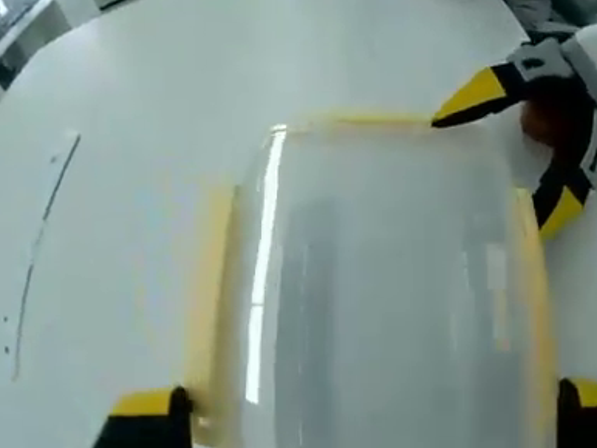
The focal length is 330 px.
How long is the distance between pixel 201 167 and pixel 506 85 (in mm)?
230

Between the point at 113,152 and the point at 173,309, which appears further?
the point at 113,152

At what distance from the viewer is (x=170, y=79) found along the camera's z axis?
0.34 metres

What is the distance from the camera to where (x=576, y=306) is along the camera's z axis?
0.16m

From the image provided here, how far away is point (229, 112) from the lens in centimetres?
29.0

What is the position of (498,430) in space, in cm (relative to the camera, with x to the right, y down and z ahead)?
(11.1, 12.4, 13.6)

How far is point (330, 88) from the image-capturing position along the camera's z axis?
0.921 ft

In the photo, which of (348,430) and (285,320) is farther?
(285,320)

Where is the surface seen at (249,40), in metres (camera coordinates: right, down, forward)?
(-0.069, -0.218, 0.347)

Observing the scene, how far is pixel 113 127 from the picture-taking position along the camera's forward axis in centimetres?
32.5

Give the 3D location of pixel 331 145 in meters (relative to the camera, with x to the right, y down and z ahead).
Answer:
(0.025, -0.061, 0.248)

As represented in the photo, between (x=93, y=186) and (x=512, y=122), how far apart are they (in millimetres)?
407

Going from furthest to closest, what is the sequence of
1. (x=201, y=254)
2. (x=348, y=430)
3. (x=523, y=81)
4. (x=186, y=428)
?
(x=201, y=254) → (x=348, y=430) → (x=523, y=81) → (x=186, y=428)

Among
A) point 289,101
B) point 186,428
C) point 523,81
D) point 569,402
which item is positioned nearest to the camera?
point 569,402

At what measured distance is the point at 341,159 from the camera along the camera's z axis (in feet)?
0.79

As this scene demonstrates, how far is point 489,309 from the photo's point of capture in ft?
0.56

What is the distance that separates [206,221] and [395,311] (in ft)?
0.49

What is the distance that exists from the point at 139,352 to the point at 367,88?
286 mm

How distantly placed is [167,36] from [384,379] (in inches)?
20.08

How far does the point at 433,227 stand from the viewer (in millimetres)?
202

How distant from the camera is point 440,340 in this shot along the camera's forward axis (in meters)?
0.17

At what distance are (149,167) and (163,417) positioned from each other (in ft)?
0.82

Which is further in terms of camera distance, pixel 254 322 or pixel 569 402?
pixel 254 322
